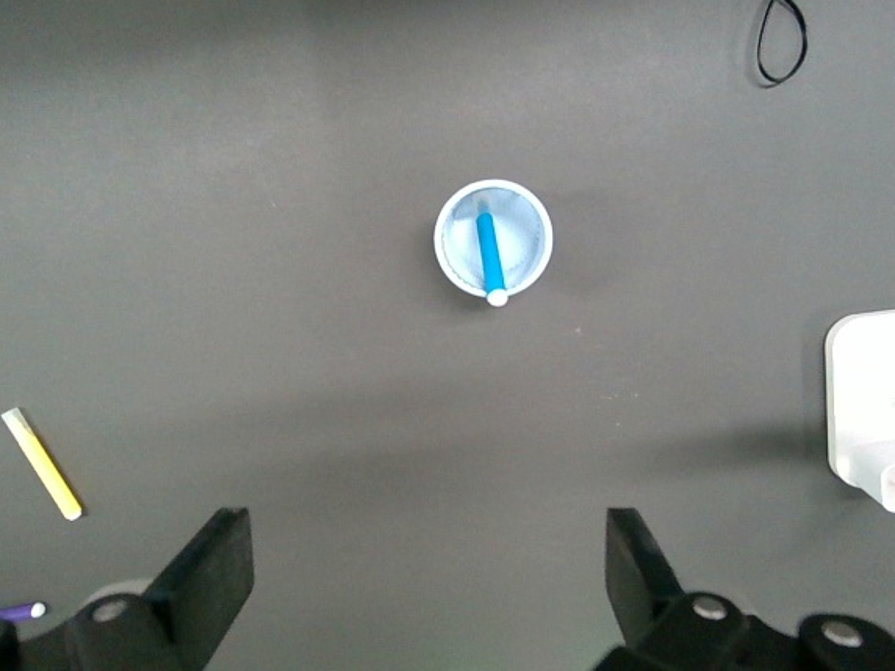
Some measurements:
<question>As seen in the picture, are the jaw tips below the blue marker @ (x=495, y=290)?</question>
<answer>Yes.</answer>
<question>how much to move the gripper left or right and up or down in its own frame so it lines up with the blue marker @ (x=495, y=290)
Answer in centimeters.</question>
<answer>Aligning the claw with the blue marker @ (x=495, y=290) in the gripper's own frame takes 4.3 centimeters to the right and 4.5 centimeters up.</answer>
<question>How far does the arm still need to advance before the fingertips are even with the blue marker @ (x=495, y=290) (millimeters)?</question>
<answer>The forward distance from the fingertips along the gripper's axis to the blue marker @ (x=495, y=290) is 300 millimeters.</answer>
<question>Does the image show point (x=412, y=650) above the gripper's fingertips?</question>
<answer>No.</answer>
